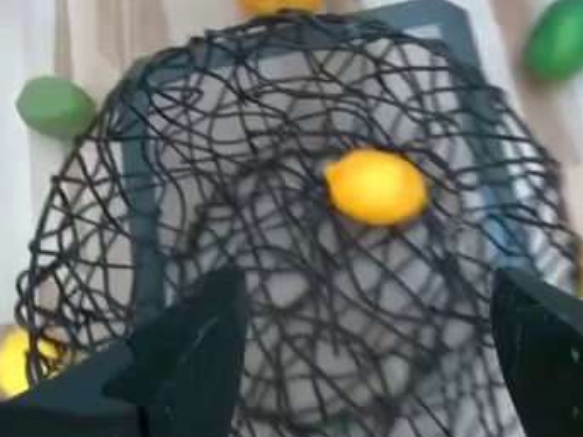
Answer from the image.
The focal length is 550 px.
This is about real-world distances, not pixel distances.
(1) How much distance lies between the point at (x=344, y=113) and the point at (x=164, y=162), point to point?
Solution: Somewhere around 150 mm.
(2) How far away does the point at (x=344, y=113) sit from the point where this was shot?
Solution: The camera is 434 mm from the point at (x=344, y=113).
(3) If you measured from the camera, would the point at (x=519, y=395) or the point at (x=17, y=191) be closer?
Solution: The point at (x=519, y=395) is the nearer one.
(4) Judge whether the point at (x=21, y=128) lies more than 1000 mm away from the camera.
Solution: no
